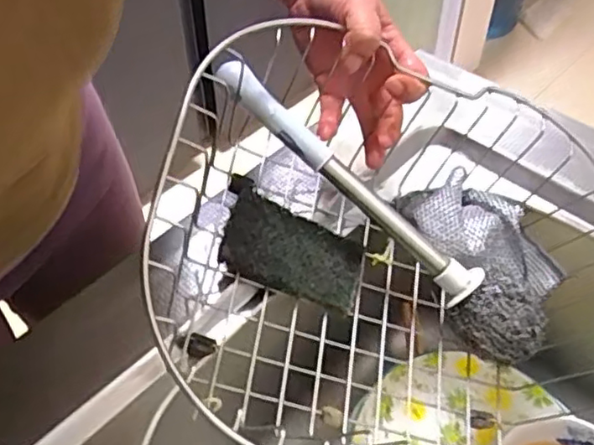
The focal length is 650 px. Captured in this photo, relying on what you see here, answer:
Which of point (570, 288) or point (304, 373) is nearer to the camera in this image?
point (304, 373)

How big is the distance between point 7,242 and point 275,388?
20.5 centimetres

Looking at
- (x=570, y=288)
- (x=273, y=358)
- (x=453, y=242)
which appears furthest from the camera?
(x=570, y=288)

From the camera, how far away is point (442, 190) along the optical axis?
0.492 metres

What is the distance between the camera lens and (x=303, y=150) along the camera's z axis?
1.437 ft

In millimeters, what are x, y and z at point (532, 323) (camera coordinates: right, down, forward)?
(157, 68, 431)

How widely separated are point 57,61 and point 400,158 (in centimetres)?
33.2

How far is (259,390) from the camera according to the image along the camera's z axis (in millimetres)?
407

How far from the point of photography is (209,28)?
1.401 metres

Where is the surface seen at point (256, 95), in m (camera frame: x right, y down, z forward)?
(-0.027, -0.086, 0.438)

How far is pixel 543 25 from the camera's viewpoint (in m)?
2.147

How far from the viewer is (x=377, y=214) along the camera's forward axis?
1.466ft

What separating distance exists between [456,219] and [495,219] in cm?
3.5

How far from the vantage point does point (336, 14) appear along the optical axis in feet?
1.463

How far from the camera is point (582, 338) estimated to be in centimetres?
55.3

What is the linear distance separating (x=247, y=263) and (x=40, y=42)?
0.196 meters

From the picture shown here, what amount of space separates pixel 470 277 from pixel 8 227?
12.14 inches

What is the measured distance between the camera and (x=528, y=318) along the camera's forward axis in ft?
1.411

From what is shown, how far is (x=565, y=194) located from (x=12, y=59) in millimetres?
408

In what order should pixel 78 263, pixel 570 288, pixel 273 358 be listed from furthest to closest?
pixel 78 263 > pixel 570 288 > pixel 273 358

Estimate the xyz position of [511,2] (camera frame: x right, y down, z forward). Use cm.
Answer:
(66.4, -68.0, 201.1)

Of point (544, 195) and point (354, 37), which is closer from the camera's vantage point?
point (354, 37)

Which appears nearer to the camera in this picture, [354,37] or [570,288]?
[354,37]
